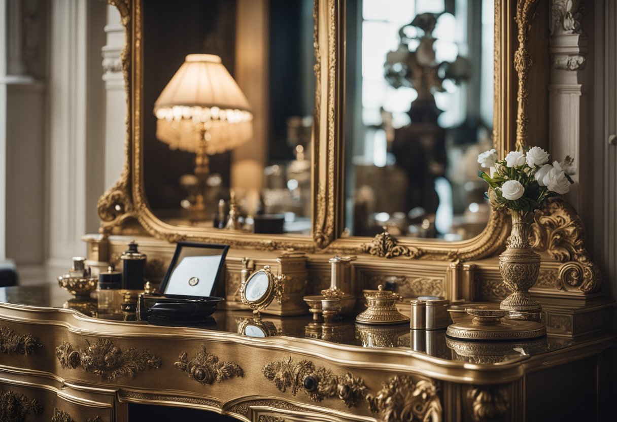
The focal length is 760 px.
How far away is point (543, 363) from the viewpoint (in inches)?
87.4

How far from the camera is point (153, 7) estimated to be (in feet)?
12.5

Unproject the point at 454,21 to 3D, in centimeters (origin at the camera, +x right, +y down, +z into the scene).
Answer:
(104, -135, 544)

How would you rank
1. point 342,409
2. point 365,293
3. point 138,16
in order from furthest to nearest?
point 138,16 > point 365,293 > point 342,409

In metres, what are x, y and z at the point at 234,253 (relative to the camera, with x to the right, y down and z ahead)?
(-0.31, 0.18, 3.20)

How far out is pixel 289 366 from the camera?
239 cm

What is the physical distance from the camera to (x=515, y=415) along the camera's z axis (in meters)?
2.11

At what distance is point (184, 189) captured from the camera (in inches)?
159

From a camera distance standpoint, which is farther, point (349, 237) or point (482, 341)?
point (349, 237)

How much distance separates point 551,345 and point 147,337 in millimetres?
1342

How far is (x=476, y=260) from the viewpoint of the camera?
2797 millimetres

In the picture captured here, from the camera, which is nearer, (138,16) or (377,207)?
(138,16)

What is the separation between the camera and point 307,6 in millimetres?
6898

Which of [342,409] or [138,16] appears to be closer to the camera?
[342,409]

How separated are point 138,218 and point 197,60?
858 mm

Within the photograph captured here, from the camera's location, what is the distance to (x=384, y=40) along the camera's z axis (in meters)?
3.95

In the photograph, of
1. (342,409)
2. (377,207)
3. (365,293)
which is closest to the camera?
(342,409)

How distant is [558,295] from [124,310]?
1.62 m

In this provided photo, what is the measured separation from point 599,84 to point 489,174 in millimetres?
494

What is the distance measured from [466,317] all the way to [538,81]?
886 mm

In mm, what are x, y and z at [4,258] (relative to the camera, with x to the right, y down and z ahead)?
(-1797, 281, 4516)

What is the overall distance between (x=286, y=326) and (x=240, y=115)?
5.78 ft

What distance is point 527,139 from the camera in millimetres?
2689
